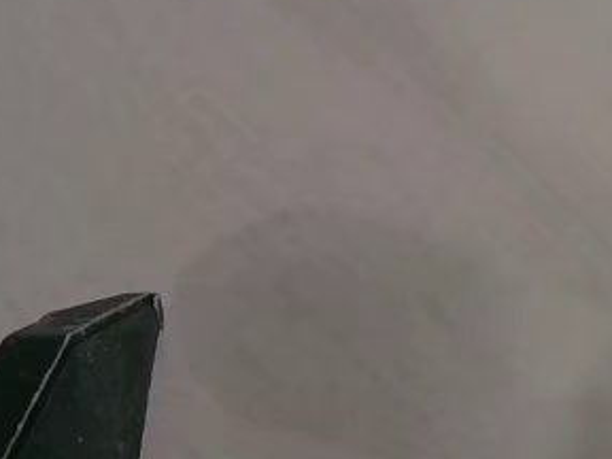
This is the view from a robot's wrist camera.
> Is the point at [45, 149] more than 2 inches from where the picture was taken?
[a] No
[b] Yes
b
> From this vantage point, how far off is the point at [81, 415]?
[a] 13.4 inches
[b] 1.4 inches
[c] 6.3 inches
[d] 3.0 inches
d
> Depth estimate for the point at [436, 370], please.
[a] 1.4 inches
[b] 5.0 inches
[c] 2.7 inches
b
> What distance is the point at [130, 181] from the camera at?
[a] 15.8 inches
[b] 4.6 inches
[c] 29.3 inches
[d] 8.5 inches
b
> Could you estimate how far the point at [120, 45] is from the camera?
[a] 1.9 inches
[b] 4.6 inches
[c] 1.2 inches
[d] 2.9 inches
b
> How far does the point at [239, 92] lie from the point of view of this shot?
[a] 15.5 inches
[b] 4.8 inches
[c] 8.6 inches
b
